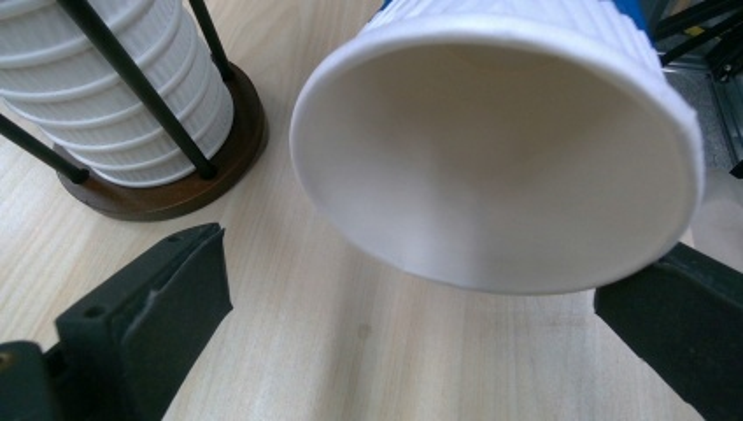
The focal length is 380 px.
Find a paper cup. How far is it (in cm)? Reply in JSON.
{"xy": [496, 137], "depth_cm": 10.9}
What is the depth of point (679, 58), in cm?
105.7
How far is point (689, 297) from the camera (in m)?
0.07
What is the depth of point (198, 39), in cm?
16.7
